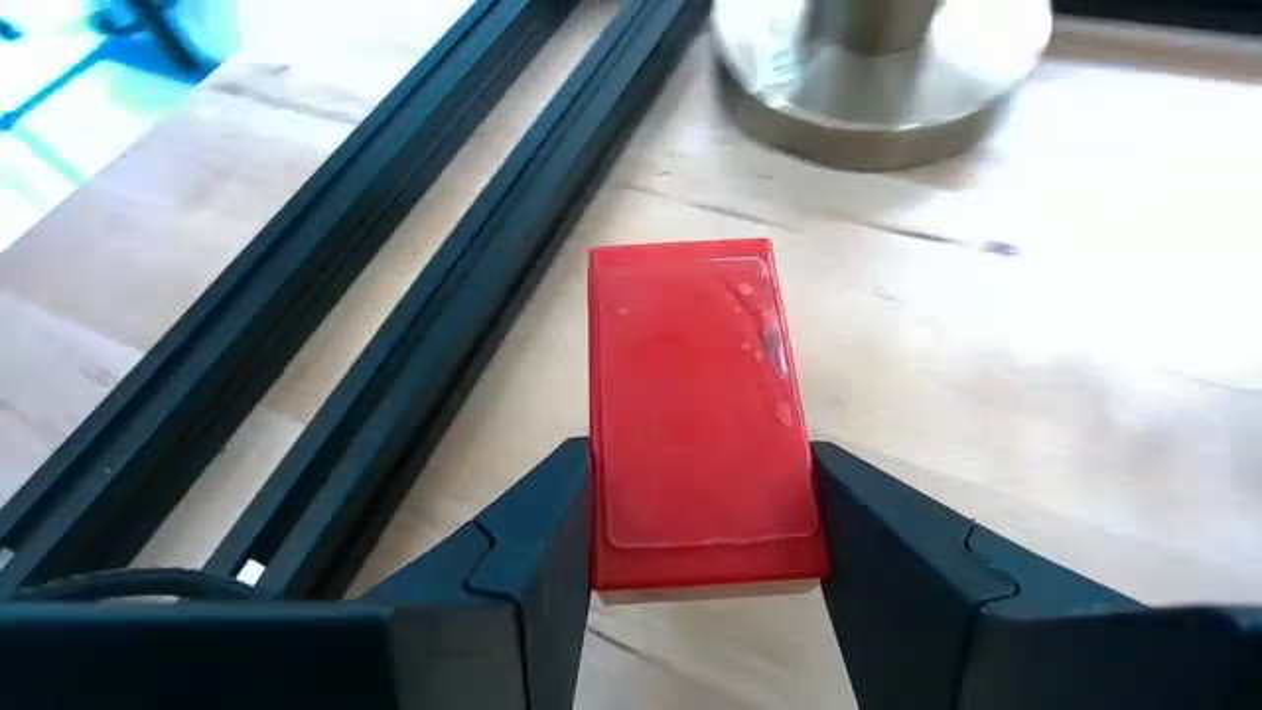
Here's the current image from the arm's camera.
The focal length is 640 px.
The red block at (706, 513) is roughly 33 mm across.
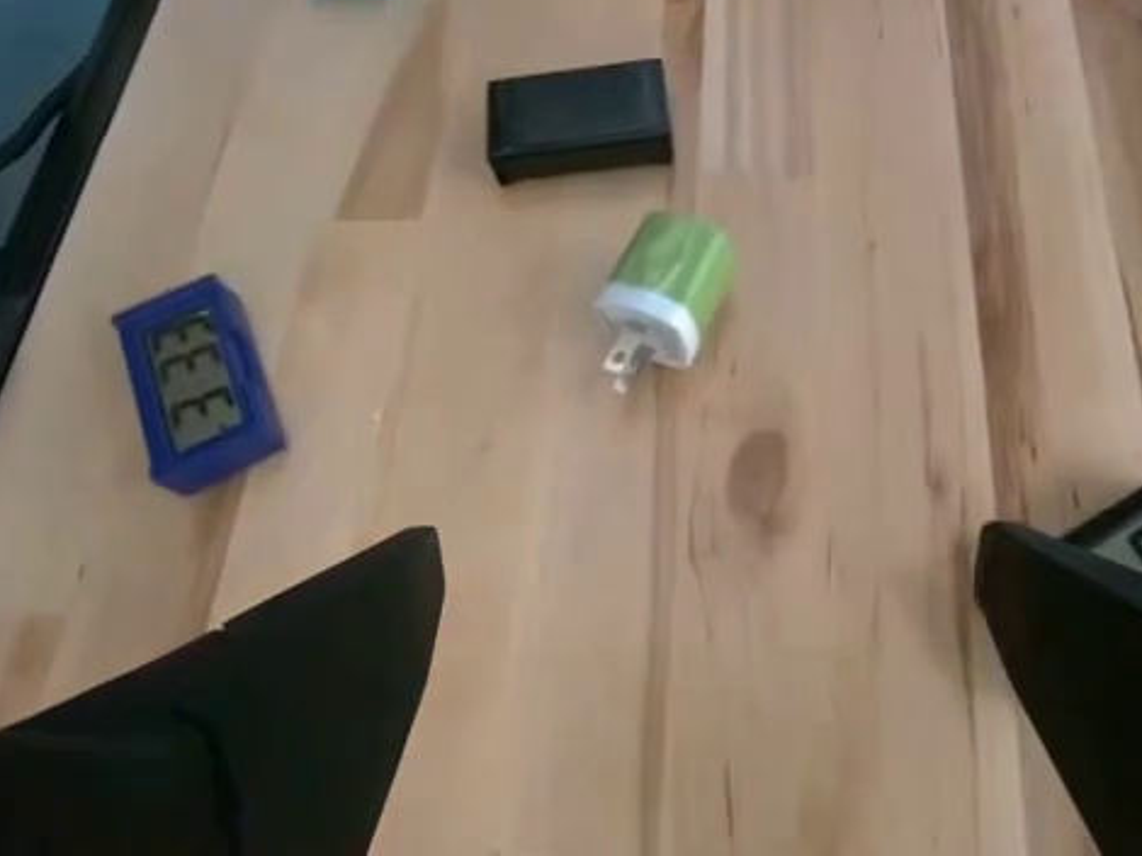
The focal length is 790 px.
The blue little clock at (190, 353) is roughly 38 mm across.
